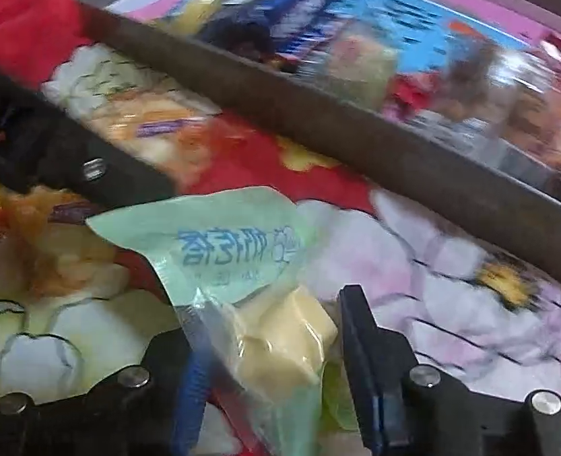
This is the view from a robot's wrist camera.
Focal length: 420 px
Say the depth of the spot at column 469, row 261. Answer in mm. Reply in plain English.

Somewhere near 136 millimetres.

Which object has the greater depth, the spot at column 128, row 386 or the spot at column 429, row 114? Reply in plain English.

The spot at column 429, row 114 lies farther out.

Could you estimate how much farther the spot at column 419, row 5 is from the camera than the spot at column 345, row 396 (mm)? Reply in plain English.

Close to 140 millimetres.

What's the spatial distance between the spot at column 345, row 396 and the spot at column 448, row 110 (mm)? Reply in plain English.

About 105 millimetres, straight-line.

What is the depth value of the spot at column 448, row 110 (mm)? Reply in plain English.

Estimated at 139 millimetres.

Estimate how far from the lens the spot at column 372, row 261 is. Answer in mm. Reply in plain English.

Maybe 137 millimetres.

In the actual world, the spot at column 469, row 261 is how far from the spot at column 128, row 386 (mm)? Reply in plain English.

They're about 116 millimetres apart.

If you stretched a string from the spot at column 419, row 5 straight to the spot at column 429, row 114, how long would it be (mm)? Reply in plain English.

About 154 millimetres.

